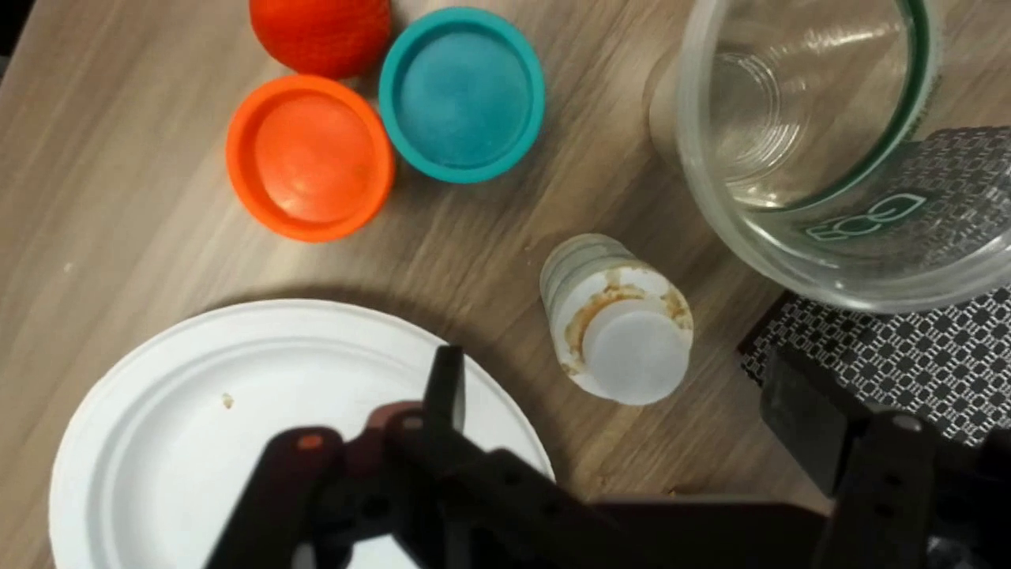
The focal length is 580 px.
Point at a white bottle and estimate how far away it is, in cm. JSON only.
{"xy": [619, 314], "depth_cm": 15.4}
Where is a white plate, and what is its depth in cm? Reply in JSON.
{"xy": [272, 366], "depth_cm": 24.8}
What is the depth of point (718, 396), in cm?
26.0
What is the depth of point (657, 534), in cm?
8.8
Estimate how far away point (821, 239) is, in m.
0.155
